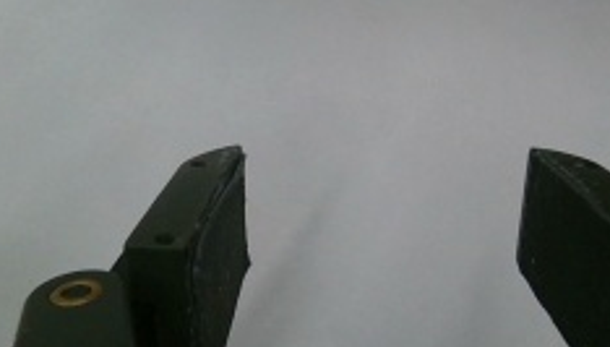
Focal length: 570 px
**Estimate depth: the spot at pixel (441, 236).
[A] 1697 mm
[B] 374 mm
[C] 175 mm
[D] 796 mm**
C

**Estimate depth: the spot at pixel (22, 246).
[A] 155 mm
[B] 269 mm
[C] 814 mm
[D] 468 mm**
A

**Estimate depth: the spot at pixel (321, 212).
[A] 300 mm
[B] 525 mm
[C] 172 mm**
C

**Estimate depth: the spot at pixel (394, 283).
[A] 1044 mm
[B] 168 mm
[C] 567 mm
[D] 308 mm**
B

**Estimate depth: the spot at pixel (254, 123).
[A] 102 mm
[B] 178 mm**
B

**Estimate depth: the spot at pixel (470, 270).
[A] 173 mm
[B] 335 mm**
A

